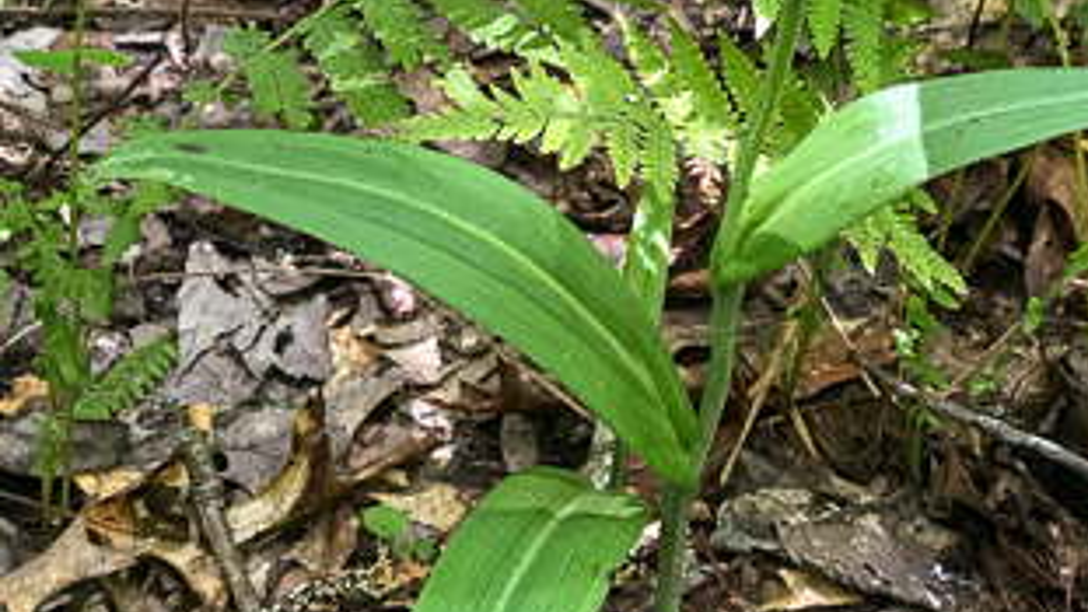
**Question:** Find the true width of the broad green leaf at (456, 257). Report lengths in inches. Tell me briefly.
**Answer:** Edge to edge, the broad green leaf at (456, 257) spans 1.4in.

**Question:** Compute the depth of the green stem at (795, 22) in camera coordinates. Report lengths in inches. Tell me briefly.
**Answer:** In this image, the depth of the green stem at (795, 22) is roughly 23.3in.

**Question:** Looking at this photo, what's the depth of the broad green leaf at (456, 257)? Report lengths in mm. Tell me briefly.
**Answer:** The broad green leaf at (456, 257) has a depth from the camera of 602mm.

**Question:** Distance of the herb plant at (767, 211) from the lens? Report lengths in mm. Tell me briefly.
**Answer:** From the lens, the herb plant at (767, 211) is about 603mm away.

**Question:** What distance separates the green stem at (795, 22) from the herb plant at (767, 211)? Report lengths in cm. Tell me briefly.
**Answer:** The 3D distance between the green stem at (795, 22) and the herb plant at (767, 211) comes to 5.3cm.

